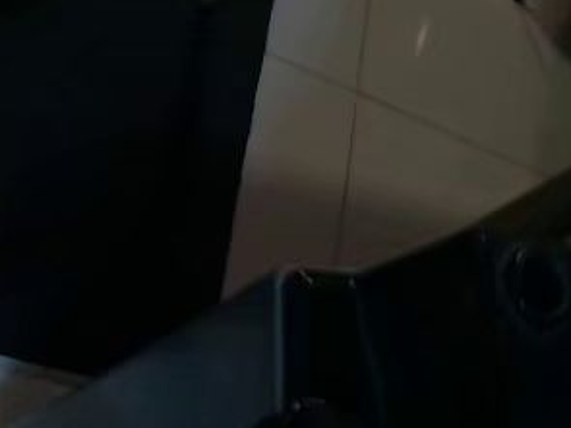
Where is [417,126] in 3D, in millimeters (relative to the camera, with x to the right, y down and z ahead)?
(208, -137, 1267)

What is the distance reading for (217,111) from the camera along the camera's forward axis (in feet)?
3.598

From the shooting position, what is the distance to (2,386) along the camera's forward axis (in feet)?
2.818

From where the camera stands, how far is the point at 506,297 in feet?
0.368

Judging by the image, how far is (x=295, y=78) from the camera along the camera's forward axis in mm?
1181

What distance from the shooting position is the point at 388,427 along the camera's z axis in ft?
0.410

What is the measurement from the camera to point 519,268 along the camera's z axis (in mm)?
115

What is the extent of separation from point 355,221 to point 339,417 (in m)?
1.057

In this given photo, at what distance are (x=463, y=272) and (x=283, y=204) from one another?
3.245ft

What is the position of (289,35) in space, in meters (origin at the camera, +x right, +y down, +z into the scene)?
(0.005, -0.266, 1.200)

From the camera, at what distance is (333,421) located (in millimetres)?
101

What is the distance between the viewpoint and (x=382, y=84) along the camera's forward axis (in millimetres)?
1259

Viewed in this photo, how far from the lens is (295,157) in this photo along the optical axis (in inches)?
44.81

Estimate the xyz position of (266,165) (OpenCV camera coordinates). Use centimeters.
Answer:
(-2.8, -6.8, 111.0)
